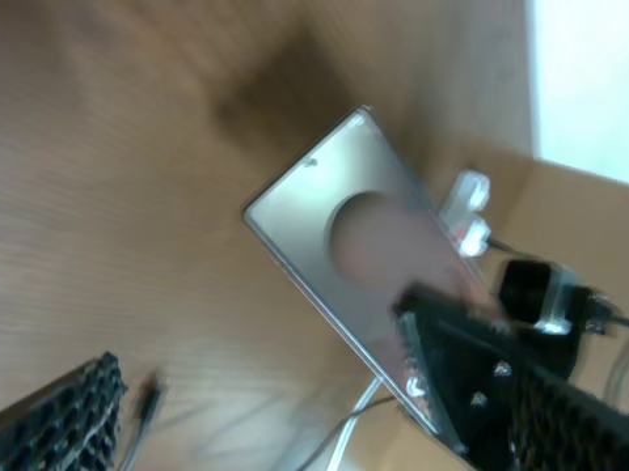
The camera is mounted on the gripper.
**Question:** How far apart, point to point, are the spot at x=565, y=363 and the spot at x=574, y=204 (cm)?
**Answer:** Somewhere around 77.6 centimetres.

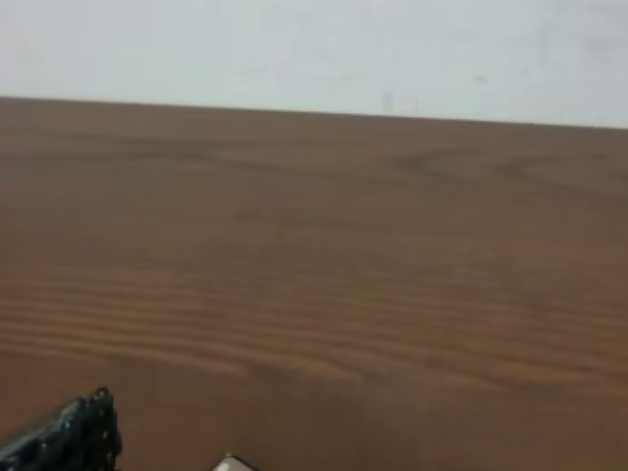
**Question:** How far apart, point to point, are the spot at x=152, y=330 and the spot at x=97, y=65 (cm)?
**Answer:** Somewhere around 37.2 centimetres.

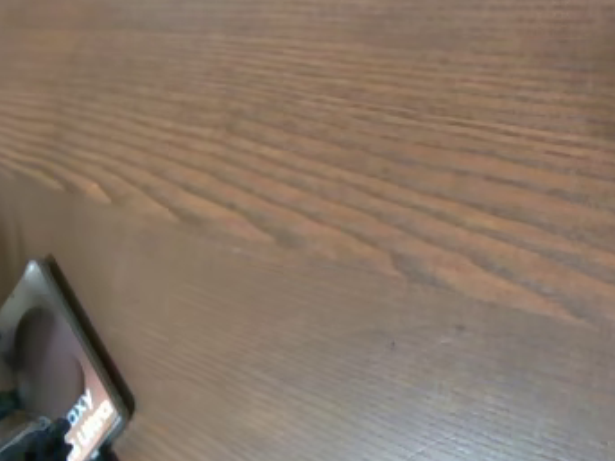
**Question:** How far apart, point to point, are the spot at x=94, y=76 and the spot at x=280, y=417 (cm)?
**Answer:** Somewhere around 33.4 centimetres.

